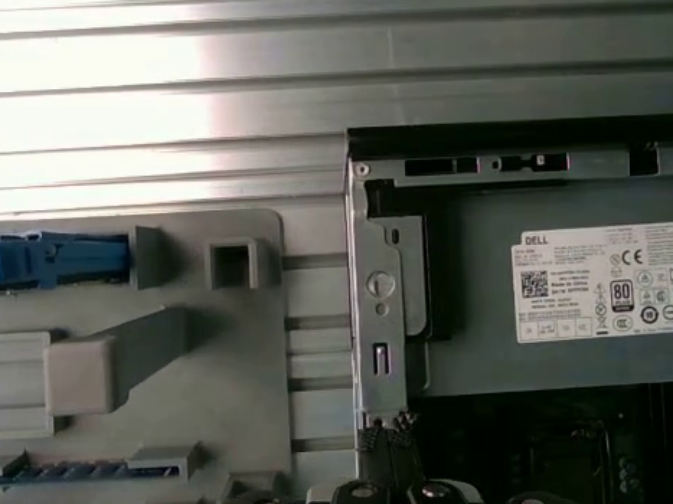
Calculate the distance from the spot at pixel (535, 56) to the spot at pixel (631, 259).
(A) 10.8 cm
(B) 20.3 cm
(B) 20.3 cm
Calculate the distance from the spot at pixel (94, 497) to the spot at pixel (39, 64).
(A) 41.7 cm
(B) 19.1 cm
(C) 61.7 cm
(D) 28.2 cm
(D) 28.2 cm
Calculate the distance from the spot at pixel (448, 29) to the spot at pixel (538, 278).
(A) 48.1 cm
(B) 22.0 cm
(B) 22.0 cm
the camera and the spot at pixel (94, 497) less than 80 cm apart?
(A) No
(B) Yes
(B) Yes
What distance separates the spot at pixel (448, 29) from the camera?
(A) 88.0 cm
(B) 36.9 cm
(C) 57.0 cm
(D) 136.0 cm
(B) 36.9 cm
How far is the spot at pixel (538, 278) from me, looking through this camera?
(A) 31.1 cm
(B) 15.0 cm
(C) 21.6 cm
(C) 21.6 cm
